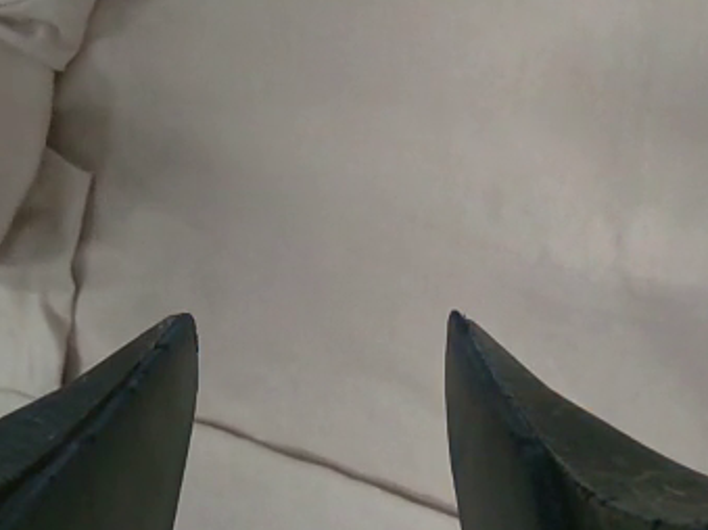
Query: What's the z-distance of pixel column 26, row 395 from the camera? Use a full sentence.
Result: In this image, the depth of pixel column 26, row 395 is roughly 353 mm.
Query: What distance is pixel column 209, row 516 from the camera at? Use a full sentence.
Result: The range from the camera to pixel column 209, row 516 is 322 mm.
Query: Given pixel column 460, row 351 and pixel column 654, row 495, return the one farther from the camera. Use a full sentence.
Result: Given pixel column 460, row 351 and pixel column 654, row 495, the farther one from the lens is pixel column 460, row 351.
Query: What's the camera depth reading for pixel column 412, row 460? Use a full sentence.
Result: The depth of pixel column 412, row 460 is 277 mm.
